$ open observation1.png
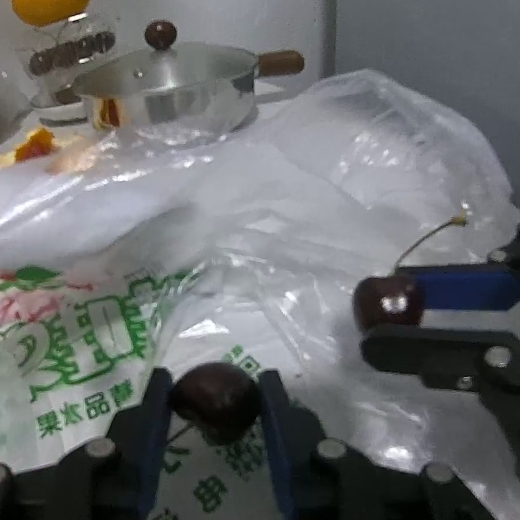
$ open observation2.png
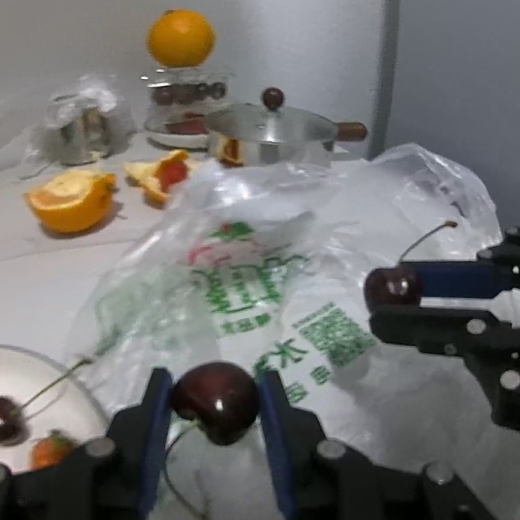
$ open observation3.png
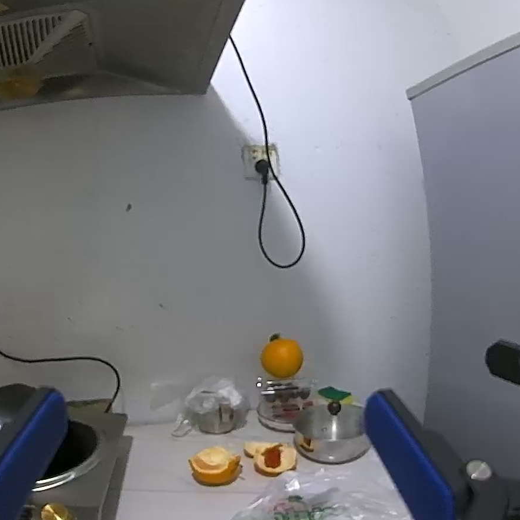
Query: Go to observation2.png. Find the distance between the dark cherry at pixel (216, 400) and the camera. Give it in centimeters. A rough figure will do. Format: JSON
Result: {"result_cm": 11}
